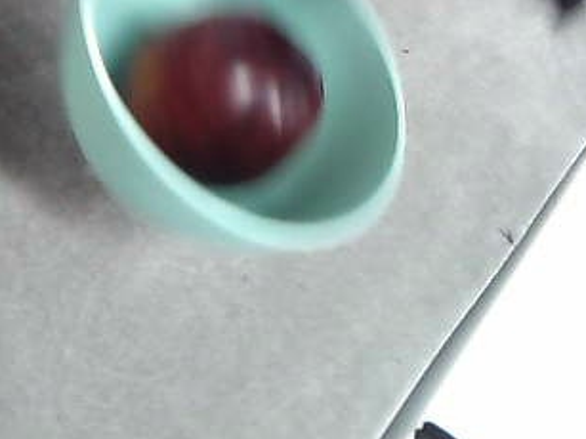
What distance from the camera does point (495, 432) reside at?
1.294 ft

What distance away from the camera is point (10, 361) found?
292 millimetres

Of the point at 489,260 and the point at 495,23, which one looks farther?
the point at 495,23

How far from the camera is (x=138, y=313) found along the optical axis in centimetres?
32.4

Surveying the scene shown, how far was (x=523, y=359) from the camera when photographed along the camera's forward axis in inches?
16.51

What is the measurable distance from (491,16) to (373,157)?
0.22 metres

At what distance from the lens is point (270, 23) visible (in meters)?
0.30

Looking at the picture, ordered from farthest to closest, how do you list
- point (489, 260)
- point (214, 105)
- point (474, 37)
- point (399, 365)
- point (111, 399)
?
point (474, 37) > point (489, 260) > point (399, 365) > point (111, 399) > point (214, 105)

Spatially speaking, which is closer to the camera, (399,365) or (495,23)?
(399,365)

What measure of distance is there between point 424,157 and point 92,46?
0.22m

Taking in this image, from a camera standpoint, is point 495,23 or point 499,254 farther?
point 495,23

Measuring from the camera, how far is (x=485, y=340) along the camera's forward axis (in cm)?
41.2

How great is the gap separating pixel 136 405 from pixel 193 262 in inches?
2.50

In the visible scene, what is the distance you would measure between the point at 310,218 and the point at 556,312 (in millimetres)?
197

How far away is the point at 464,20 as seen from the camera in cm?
48.9

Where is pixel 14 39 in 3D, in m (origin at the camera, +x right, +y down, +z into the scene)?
(-0.111, -0.072, 0.338)

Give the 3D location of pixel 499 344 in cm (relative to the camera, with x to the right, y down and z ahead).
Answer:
(9.5, 5.8, 41.4)

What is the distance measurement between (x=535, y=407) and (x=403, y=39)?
0.633 feet

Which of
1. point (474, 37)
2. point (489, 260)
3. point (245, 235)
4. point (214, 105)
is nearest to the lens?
point (245, 235)

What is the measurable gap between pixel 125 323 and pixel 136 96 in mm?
85

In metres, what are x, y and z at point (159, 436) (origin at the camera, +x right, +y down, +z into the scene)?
(-0.049, 0.079, 0.311)

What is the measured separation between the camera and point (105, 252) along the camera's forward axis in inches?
12.82

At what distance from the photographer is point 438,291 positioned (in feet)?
1.34
